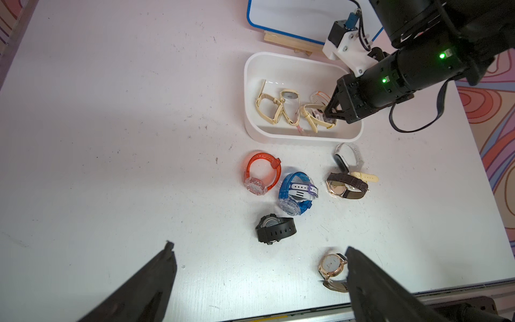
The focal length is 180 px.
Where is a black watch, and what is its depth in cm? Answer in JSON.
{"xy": [275, 228], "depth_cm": 27.1}
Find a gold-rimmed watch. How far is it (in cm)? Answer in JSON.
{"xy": [331, 266], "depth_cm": 31.0}
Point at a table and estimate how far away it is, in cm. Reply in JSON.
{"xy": [112, 139], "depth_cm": 29.3}
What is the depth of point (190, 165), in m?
0.315
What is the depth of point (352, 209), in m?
0.378
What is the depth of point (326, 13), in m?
0.371
